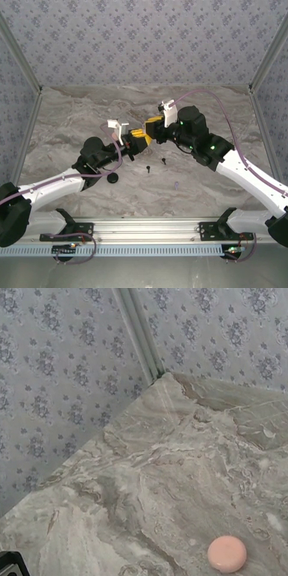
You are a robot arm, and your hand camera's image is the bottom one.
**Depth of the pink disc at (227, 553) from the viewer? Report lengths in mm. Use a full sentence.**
From the lens, the pink disc at (227, 553) is about 427 millimetres away.

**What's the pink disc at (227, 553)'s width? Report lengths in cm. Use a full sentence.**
The true width of the pink disc at (227, 553) is 4.9 centimetres.

